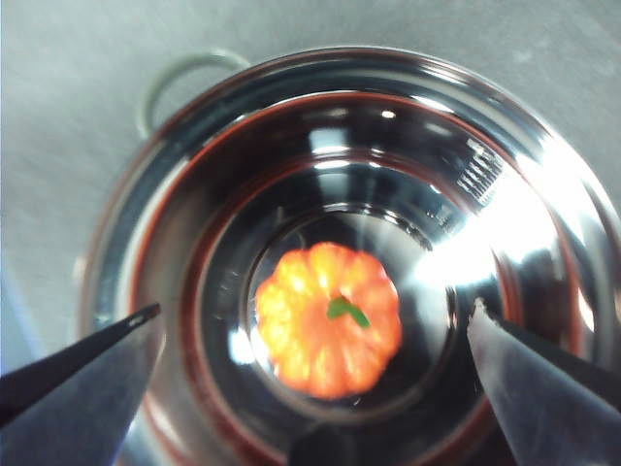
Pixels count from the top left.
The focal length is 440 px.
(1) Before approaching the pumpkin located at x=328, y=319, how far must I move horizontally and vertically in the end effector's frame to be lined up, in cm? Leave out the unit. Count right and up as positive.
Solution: [1, -5]
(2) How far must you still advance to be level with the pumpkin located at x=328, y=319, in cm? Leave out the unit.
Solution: 8
